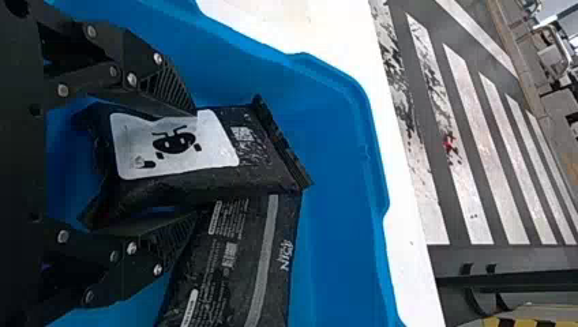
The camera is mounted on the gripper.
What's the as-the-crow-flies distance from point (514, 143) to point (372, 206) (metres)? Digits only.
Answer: 4.44
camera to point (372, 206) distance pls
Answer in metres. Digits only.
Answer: 0.23
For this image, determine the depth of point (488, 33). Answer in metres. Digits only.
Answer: 5.12
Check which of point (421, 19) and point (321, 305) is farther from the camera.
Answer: point (421, 19)
